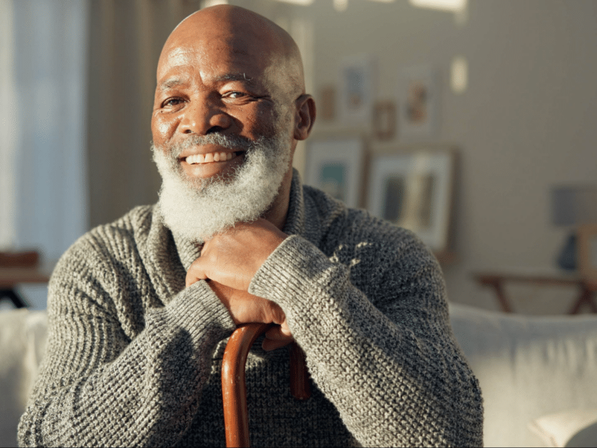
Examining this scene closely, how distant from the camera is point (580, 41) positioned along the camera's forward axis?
351cm

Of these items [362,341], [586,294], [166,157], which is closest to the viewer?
[362,341]

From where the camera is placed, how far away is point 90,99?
3848 mm

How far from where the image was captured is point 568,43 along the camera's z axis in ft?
11.6

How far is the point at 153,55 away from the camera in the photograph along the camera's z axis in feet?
13.3

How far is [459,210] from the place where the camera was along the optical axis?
3.99 metres

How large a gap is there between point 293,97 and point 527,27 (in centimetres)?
315

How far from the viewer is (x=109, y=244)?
1.06 metres

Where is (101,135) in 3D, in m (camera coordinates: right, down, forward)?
(-1.29, -0.58, 3.87)

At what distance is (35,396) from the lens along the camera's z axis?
2.96ft

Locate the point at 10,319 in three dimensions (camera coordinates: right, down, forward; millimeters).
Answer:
(-653, 217, 1343)

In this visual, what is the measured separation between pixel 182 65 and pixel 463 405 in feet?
2.19

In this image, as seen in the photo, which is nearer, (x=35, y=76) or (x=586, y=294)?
(x=586, y=294)

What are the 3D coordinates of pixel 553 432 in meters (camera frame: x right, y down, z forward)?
(0.52, 0.42, 1.23)

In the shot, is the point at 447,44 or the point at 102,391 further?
the point at 447,44

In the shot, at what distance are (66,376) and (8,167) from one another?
10.5 ft

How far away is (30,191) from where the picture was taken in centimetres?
377

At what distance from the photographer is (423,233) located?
399 cm

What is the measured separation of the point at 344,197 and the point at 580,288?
1.68 metres

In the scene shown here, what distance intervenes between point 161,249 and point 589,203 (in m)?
2.82

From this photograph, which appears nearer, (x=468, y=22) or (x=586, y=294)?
(x=586, y=294)

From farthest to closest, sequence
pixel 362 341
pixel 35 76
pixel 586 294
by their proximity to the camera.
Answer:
pixel 35 76 > pixel 586 294 > pixel 362 341

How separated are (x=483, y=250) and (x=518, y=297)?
1.20 feet
